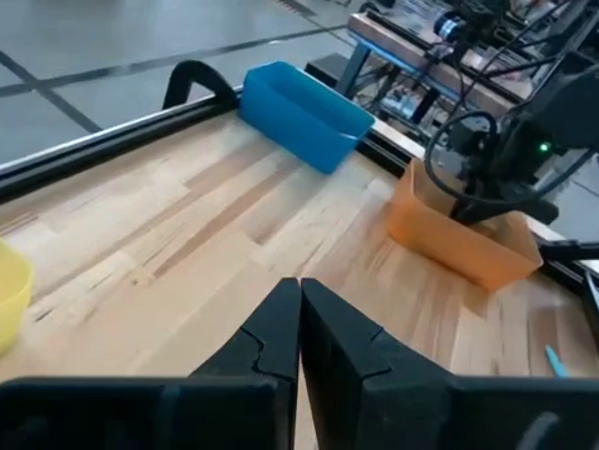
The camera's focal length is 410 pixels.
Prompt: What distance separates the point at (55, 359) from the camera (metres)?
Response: 0.252 m

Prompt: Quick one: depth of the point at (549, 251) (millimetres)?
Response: 639 mm

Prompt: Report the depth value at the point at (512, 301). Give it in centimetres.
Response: 55.1 cm

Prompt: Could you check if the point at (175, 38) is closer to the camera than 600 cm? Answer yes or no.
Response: yes

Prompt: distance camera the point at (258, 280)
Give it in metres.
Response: 0.383 m

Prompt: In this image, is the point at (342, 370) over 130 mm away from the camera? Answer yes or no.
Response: no

